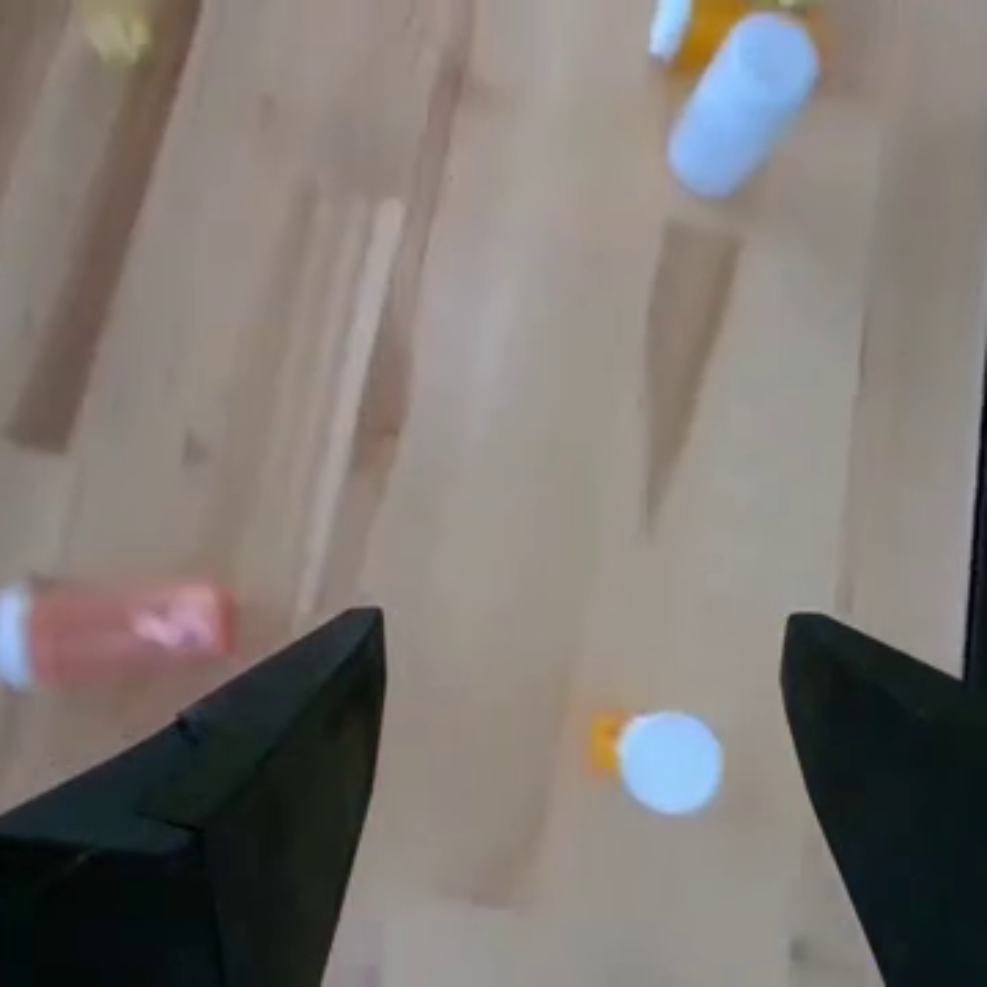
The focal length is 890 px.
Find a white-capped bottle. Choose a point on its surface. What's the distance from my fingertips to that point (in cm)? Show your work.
Where the fingertips would meet: at (603, 656), depth ≈ 11.0 cm
White-capped bottle: at (755, 83), depth ≈ 28.1 cm
Forward = object depth − fingertip depth = 28.1 − 11.0 = 17.1 cm
Right of the fingertips ≈ 6.4 cm
Down from the fingertips ≈ -15.2 cm
Straight-line distance = √(forward² + right² + down²) = √(17.1² + 6.4² + (-15.2)²) = 23.8 cm
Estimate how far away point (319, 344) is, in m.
0.31
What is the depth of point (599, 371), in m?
0.33
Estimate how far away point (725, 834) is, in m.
0.30
